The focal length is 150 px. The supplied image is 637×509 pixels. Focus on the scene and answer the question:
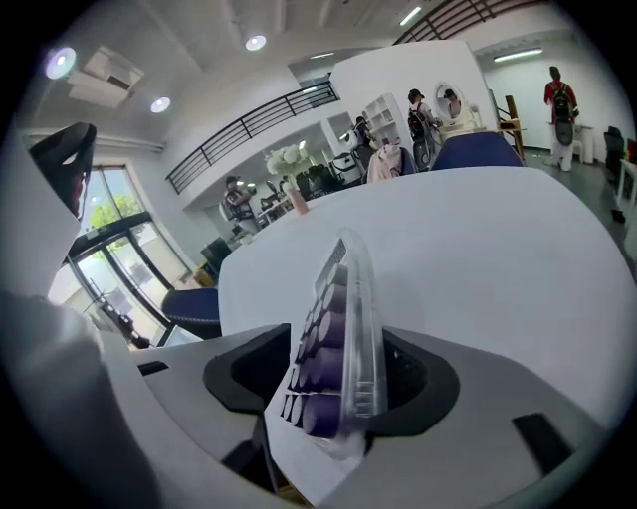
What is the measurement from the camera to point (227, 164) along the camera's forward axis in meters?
3.572

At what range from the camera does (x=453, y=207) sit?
0.200 m

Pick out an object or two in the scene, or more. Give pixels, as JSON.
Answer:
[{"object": "calculator", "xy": [336, 328]}]

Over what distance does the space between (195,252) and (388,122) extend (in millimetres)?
6078

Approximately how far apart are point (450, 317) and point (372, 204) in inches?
13.28

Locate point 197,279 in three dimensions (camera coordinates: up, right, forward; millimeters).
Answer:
(-675, -3055, 2973)

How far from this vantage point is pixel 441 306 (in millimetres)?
108

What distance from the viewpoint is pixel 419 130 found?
61.37 inches

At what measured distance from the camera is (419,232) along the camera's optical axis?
0.199m

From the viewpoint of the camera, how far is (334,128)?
3813 millimetres

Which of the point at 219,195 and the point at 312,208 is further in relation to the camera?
the point at 219,195

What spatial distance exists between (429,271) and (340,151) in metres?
4.998

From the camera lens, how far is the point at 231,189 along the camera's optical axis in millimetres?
2292

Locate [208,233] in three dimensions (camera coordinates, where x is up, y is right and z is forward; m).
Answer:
(0.568, -3.445, 3.824)

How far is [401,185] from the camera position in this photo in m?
0.404

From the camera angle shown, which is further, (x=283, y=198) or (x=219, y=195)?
(x=219, y=195)

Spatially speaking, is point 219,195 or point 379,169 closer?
point 379,169

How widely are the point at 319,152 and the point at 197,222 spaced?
4.432 meters
